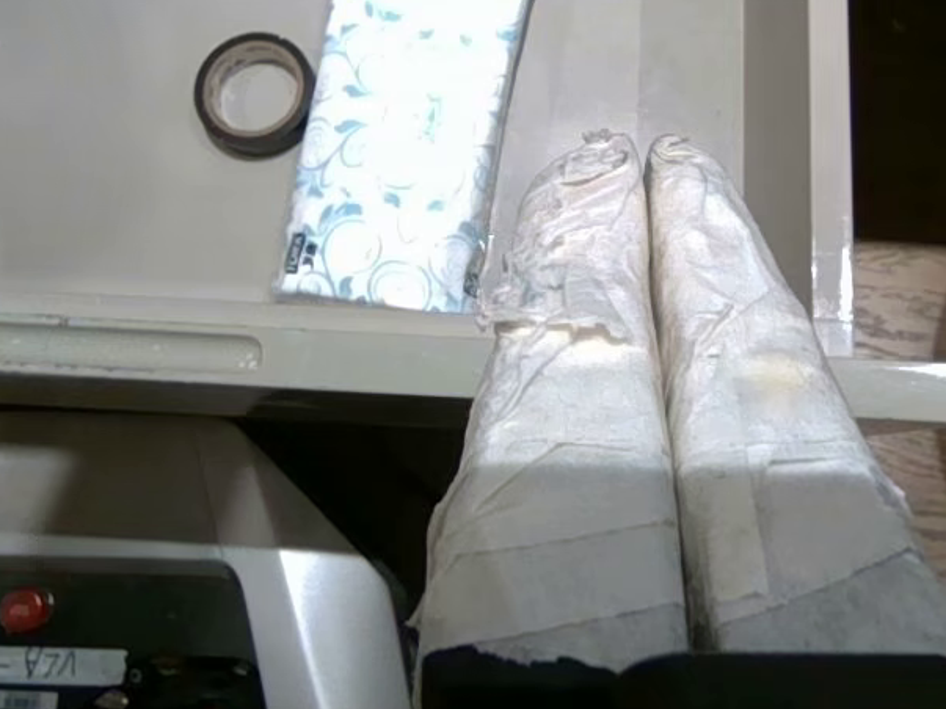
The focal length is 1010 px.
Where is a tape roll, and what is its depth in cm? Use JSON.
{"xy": [258, 50], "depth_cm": 54.9}
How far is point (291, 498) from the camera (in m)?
0.63
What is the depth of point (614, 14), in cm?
56.3
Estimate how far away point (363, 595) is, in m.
0.62
